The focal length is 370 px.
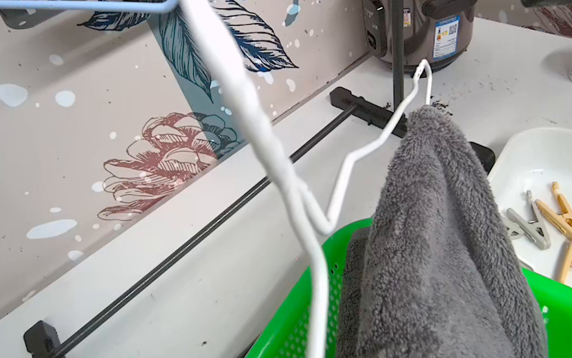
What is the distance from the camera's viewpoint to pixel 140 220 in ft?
2.082

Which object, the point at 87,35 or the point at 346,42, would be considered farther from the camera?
the point at 346,42

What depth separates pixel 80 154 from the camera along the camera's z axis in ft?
1.914

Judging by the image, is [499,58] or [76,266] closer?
[76,266]

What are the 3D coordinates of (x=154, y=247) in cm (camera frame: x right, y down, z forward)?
(-20.2, 9.7, 58.4)

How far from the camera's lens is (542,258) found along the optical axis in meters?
0.409

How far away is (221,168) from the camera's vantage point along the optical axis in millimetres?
672

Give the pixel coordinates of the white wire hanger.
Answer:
[235, 78]

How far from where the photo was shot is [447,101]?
0.631m

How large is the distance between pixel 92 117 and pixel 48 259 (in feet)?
0.766

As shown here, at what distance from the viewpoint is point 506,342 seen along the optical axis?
0.600 feet

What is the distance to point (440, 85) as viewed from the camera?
0.666 metres

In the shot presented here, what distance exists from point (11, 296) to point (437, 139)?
681mm

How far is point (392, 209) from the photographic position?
21.9 centimetres

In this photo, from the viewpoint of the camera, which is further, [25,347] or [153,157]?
[153,157]

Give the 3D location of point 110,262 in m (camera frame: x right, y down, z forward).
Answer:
(-0.270, 0.120, 0.587)

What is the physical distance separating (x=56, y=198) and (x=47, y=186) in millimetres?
24

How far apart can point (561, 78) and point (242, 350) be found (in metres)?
0.634
